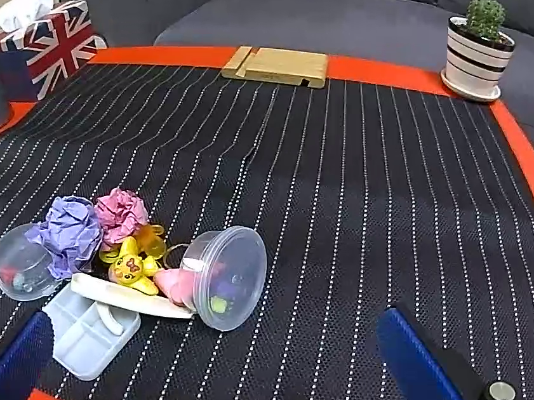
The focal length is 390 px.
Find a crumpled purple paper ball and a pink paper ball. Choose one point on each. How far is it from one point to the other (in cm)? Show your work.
Crumpled purple paper ball: pixel (68, 230), depth: about 23.2 cm
Pink paper ball: pixel (122, 211), depth: about 25.4 cm
Offset in the image plane: about 3.2 cm
Depth offset = 25.4 - 23.2 = 2.2 cm
Straight-line distance = sqrt(offset in the image plane^2 + depth offset^2) = sqrt(3.2^2 + 2.2^2) = 3.9 cm
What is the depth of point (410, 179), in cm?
31.2
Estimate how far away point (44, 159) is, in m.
0.368
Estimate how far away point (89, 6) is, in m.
0.731
